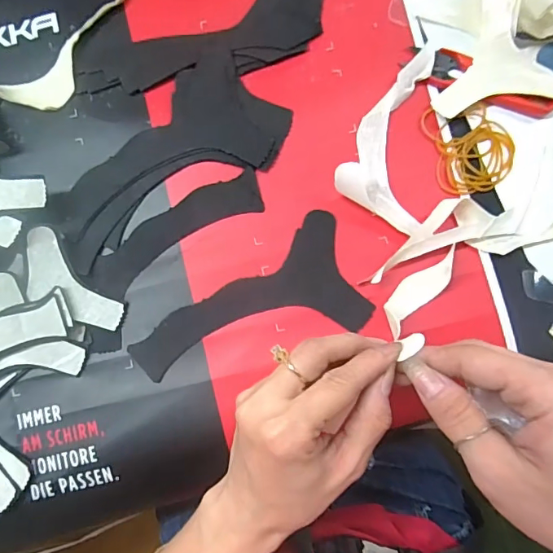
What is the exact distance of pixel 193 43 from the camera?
0.39 metres

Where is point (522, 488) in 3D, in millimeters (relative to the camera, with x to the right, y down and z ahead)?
(105, 92, 204)

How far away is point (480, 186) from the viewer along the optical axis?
1.254ft

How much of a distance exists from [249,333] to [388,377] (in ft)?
0.46

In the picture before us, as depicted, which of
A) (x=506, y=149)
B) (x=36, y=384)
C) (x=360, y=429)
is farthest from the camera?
(x=506, y=149)

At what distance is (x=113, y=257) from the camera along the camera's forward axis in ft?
1.20

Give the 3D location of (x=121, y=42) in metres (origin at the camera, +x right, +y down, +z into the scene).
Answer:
(-0.130, -0.194, 0.388)

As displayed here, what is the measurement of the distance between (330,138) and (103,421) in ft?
0.95

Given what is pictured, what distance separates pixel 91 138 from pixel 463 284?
31.9 cm

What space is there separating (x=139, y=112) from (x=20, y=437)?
0.28m

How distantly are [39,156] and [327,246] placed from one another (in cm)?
24.7

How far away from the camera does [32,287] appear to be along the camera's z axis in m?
0.34

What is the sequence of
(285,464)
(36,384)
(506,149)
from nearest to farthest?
(285,464)
(36,384)
(506,149)

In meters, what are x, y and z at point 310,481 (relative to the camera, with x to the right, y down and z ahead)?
(0.017, 0.104, 0.228)

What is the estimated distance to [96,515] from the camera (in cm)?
43.6

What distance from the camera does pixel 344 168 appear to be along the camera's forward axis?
34.6cm

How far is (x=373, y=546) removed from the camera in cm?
37.1

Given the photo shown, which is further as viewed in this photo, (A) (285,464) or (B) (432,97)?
(B) (432,97)

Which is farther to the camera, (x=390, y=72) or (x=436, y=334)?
(x=390, y=72)

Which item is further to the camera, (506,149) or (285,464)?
(506,149)

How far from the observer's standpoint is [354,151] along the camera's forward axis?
15.09 inches

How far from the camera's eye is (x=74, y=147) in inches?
14.74

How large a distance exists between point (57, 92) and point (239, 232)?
0.19 metres
